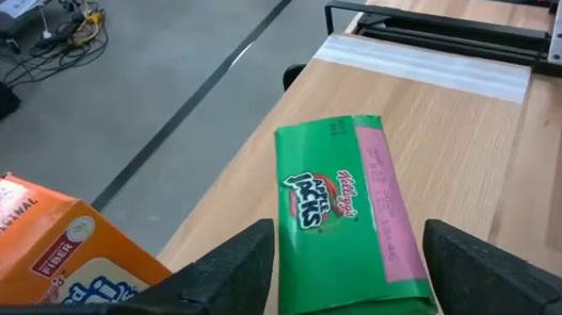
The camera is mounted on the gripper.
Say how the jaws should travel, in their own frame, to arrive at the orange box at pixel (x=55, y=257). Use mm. Left by 101mm, down by 12mm and forward by 4mm.
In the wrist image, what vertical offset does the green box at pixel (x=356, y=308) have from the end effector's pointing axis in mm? Down by 6mm.
